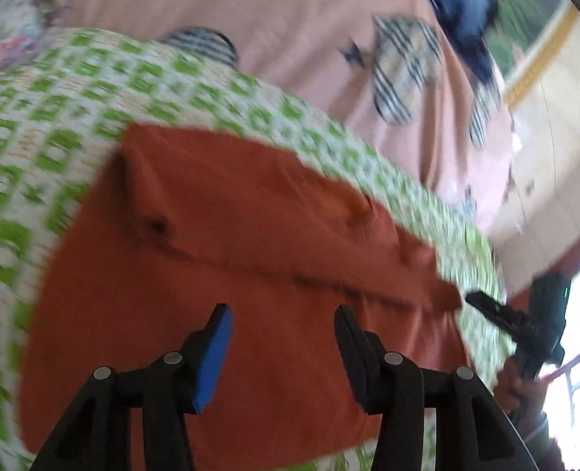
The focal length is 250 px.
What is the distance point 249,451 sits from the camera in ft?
0.352

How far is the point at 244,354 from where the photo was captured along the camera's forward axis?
0.485ft

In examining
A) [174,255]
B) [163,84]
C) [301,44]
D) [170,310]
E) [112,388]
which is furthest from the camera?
[301,44]

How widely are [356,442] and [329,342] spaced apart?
0.091 m

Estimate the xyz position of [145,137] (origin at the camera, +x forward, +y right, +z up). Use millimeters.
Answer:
(176, -120, 84)

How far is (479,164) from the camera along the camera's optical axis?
0.535 m

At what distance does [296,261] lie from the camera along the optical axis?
0.670 feet

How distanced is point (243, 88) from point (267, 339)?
30.2 centimetres

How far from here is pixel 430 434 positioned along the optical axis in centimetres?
18.8

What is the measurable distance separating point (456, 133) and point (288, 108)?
40.1cm

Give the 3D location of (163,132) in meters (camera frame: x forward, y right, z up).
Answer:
(0.191, -0.112, 0.093)

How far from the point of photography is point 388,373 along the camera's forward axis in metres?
0.070

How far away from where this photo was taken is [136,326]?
0.118m

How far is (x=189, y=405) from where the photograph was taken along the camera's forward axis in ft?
0.197

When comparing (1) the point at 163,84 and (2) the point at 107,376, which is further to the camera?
(1) the point at 163,84

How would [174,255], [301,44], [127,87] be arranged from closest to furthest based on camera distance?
[174,255] → [127,87] → [301,44]

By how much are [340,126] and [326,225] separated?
20.8cm

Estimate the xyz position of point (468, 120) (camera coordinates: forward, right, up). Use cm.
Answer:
(42.6, 40.7, 26.6)

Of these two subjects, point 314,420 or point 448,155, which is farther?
point 448,155

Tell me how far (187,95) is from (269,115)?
115 mm

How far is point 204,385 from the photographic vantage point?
70 millimetres

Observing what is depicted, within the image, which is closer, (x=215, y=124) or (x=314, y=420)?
(x=314, y=420)

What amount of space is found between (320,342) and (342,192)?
189 mm
